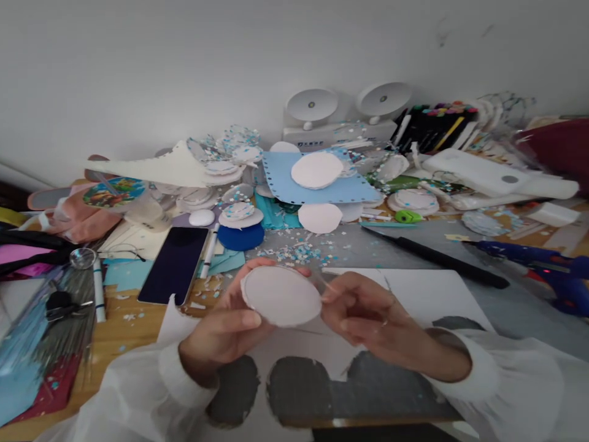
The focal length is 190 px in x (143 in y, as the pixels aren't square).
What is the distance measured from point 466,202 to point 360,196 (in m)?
0.212

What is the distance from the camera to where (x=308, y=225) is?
1.146ft

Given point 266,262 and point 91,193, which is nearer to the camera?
point 266,262

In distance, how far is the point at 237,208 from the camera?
35.9 cm

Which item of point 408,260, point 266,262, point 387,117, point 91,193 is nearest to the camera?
point 266,262

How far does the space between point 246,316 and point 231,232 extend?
219mm

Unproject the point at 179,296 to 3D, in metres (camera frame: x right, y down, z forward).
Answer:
(-0.168, 0.145, 0.261)

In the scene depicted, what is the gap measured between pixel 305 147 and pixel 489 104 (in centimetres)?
33.4

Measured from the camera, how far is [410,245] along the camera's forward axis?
358 mm

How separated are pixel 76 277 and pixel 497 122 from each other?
841 millimetres

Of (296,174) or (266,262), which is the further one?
(296,174)

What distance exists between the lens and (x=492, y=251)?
1.091 ft

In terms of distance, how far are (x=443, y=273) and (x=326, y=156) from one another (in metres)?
0.290

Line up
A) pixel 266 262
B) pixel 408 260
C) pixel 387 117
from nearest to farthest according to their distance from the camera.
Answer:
pixel 266 262, pixel 408 260, pixel 387 117

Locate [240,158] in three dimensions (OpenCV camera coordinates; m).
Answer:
(-0.102, -0.156, 0.352)

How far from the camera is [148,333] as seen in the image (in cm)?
23.7

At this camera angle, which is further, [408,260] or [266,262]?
[408,260]

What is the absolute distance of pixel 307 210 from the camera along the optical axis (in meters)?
0.340

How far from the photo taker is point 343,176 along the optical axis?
375 mm

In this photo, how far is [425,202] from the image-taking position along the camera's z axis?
1.303 ft

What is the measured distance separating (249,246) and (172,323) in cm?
17.6

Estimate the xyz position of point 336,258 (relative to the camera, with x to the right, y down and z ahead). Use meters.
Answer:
(0.065, 0.081, 0.334)

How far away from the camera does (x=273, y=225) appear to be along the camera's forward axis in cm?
36.4
